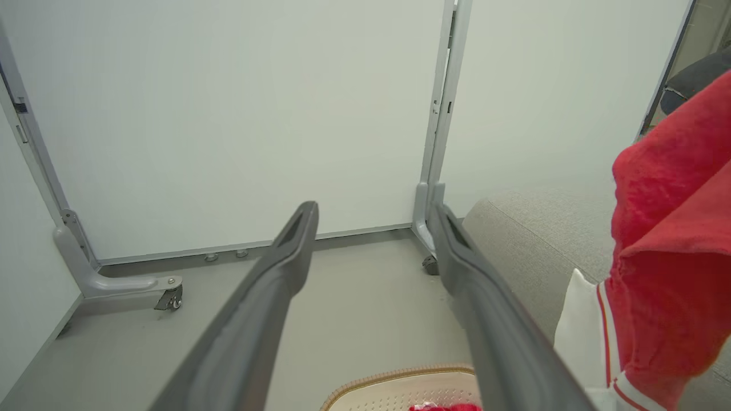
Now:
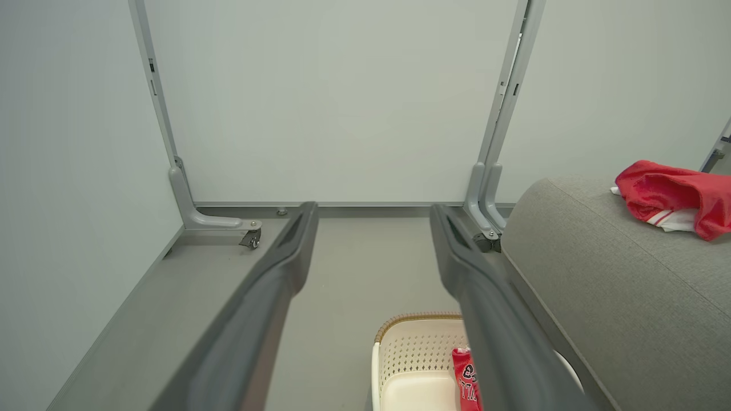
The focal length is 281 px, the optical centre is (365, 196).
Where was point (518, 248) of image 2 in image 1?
hidden
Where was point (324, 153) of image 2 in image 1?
[252, 188]
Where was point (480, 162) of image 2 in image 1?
[422, 181]
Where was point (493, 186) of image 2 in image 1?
[438, 204]
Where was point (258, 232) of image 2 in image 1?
[178, 289]
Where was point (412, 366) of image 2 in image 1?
out of view
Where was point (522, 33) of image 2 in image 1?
[450, 48]
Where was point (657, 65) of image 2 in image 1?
[576, 75]
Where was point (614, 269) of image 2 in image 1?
[565, 299]
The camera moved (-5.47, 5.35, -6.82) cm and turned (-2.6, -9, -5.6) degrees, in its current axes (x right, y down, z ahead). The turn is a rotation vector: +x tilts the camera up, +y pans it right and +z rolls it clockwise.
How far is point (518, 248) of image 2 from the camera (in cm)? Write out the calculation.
Match in image 1: hidden, so can't triangulate
Estimated depth: about 67.6 cm
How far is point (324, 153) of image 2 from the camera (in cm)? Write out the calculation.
Match in image 1: (252, 188)
Lens distortion: small
Corrected for the turn = (252, 188) rotated by (2.6, 9, 5.6) degrees = (302, 167)
Parallax in x = 302 - 324 = -22 px
Pixels from centre = 302 - 365 = -63 px
Depth = (focal length * move right - pixels from centre * move ahead) / parallax = (281 * (-5.47) - (-63) * (-6.82)) / (-22) = (-1537.07 - 429.66) / (-22) = -1966.73 / (-22) = 89.4 cm
